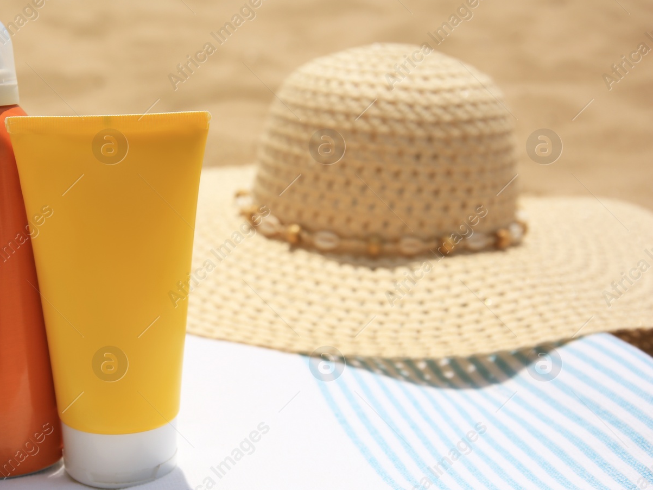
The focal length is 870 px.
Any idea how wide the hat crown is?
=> Just about 0.170 metres.
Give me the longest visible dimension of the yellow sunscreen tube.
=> I'd guess 0.150 metres.
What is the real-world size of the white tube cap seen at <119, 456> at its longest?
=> Roughly 0.048 metres.
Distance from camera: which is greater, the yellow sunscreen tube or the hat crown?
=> The hat crown, by depth.
